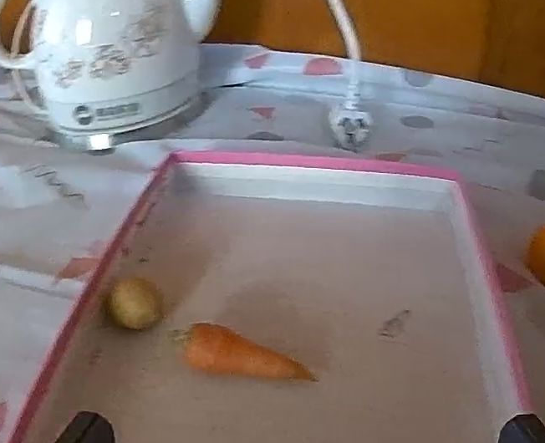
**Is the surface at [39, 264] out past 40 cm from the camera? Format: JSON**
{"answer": false}

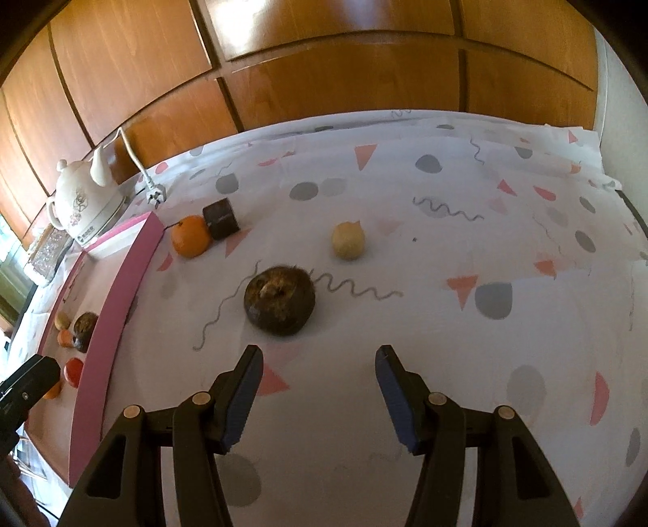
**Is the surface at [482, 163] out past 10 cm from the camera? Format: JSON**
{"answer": true}

